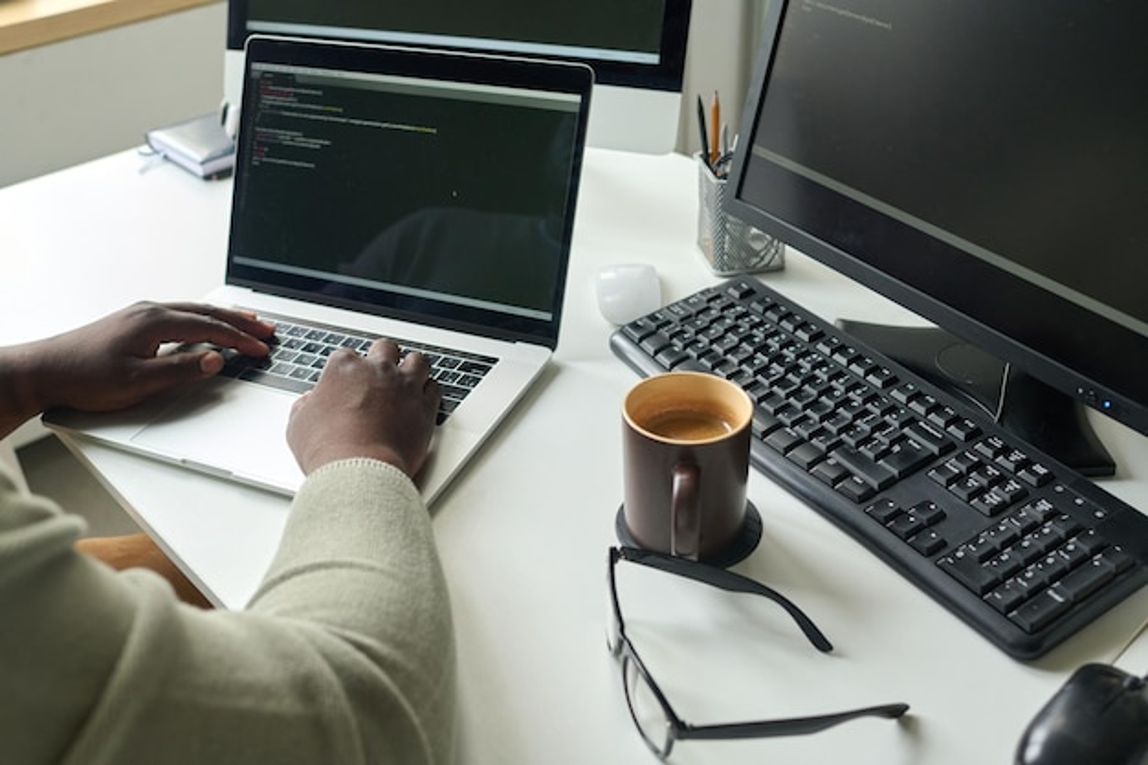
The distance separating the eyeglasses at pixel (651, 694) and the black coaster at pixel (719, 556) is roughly 13 centimetres.
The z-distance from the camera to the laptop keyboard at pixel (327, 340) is 128 centimetres.
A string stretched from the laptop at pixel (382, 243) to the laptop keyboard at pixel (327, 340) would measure 9 centimetres.
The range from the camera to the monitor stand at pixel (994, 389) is 118 centimetres.
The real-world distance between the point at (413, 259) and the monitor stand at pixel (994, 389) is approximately 46 centimetres.
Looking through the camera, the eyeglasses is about 97 centimetres away.
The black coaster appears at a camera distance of 107 centimetres.
